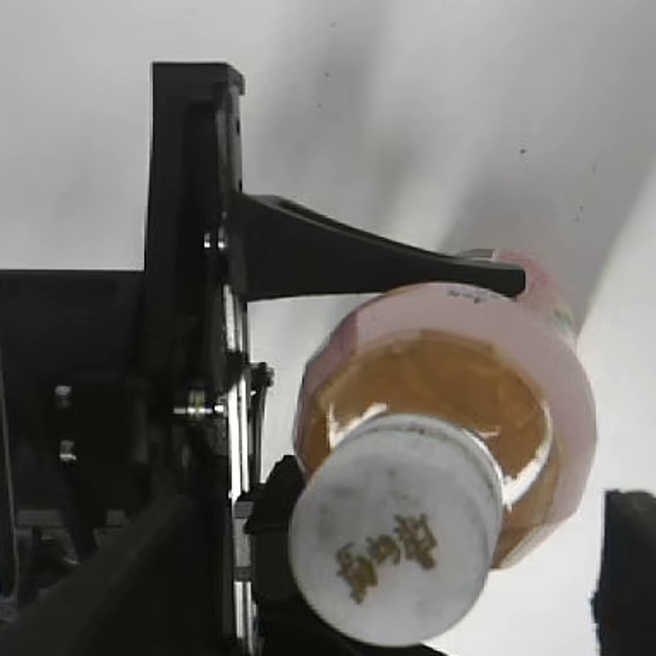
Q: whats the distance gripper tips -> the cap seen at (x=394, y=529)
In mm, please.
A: 11mm.
